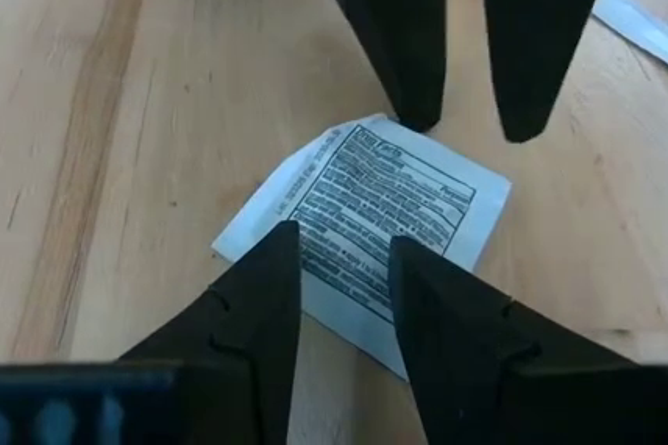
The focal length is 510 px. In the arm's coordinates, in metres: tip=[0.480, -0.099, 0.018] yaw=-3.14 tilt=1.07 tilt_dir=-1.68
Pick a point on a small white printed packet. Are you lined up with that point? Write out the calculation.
Small white printed packet: at (375, 210)
Spot straight below the gripper: (343, 258)
Offset right in the picture ~ 0.008 m
Offset up in the picture ~ 0.012 m
Picture right, in the arm's axes = (cos(yaw), sin(yaw)) = (cos(-3.14), sin(-3.14)) = (-1.000, -0.002)
Picture up, in the arm's axes = (-sin(yaw), cos(yaw)) = (0.002, -1.000)
Move = offset right * picture right + offset up * picture up = 0.008 * (-1.000, -0.002) + 0.012 * (0.002, -1.000) = (-0.008, -0.012) m
New position = tip + move = (0.480, -0.099) + (-0.008, -0.012) = (0.472, -0.111) m
Length of the move = sqrt((-0.008)**2 + (-0.012)**2) = 0.014 m
Lined up (within 0.02 m)? 0.014 < 0.02, so yes
